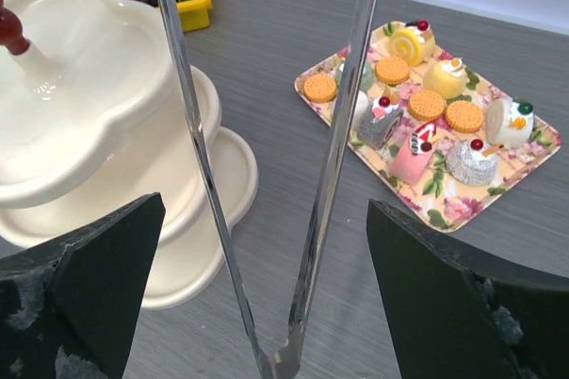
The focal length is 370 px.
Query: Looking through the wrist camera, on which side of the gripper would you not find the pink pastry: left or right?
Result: left
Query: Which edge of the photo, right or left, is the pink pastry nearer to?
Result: right
